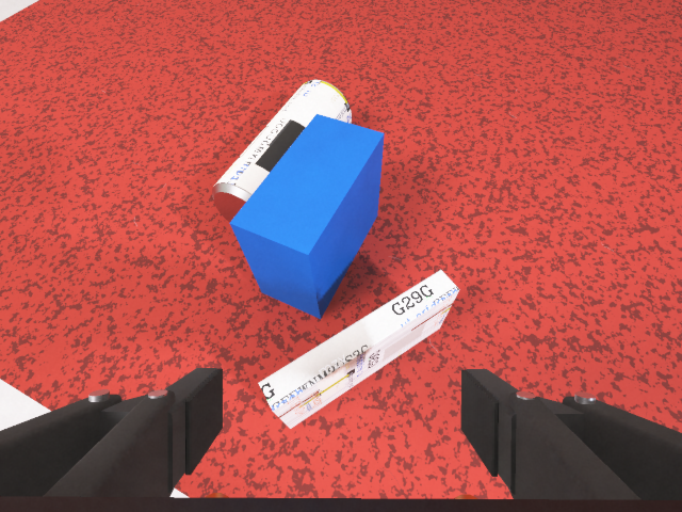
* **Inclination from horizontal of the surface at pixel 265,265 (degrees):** 90 deg
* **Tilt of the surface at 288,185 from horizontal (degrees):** 0 deg
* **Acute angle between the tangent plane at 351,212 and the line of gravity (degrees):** 0 deg
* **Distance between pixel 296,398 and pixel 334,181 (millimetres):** 114 millimeters
